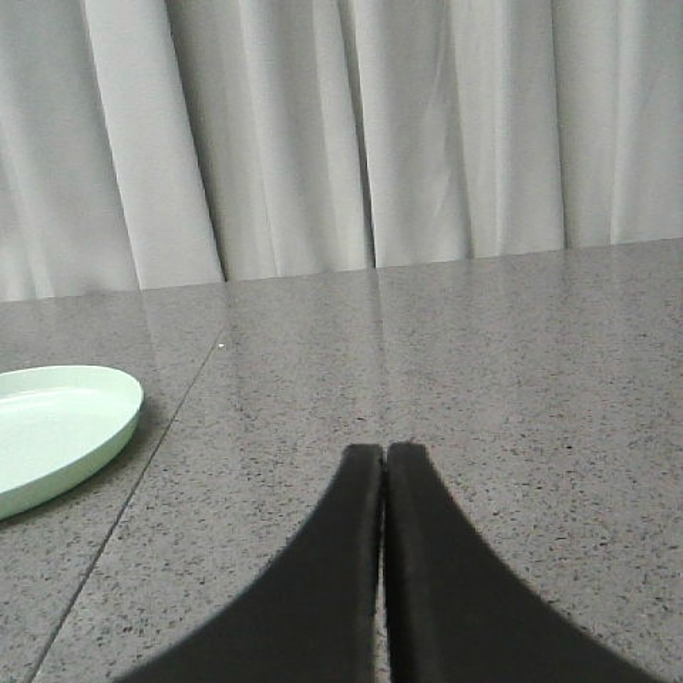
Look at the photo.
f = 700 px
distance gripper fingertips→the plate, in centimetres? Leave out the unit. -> 41.8
